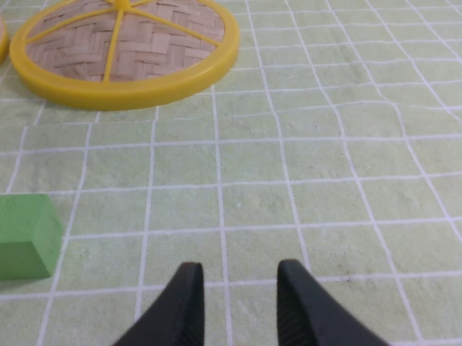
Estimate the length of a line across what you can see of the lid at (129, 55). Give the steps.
Real span ≈ 20.1 cm
Endpoints: (10, 55), (237, 55)
Apparent span = 237 - 10 = 227 px
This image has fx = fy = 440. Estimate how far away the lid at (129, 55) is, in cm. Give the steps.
Distance from the camera = focal length × real span / apparent span = 440 × 20.1 / 227 = 39.0 cm
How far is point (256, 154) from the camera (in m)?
0.308
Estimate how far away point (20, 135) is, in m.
0.330
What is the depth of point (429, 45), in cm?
42.3
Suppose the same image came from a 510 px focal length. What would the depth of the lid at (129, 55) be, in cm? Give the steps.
Distance from the camera = focal length × real span / apparent span = 510 × 20.1 / 227 = 45.2 cm
